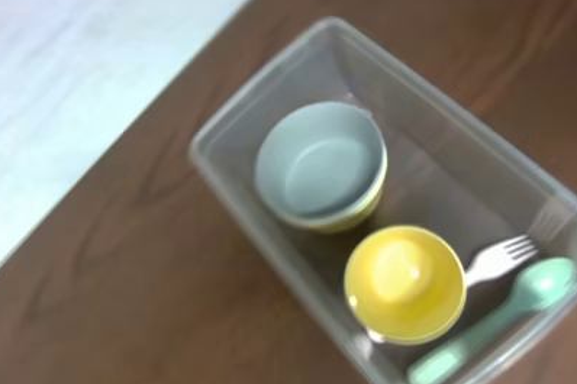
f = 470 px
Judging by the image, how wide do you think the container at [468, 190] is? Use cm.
19.9 centimeters
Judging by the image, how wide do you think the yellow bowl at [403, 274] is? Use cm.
9.2 centimeters
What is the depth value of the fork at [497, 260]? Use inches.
16.4 inches
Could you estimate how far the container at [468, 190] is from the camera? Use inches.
17.6 inches
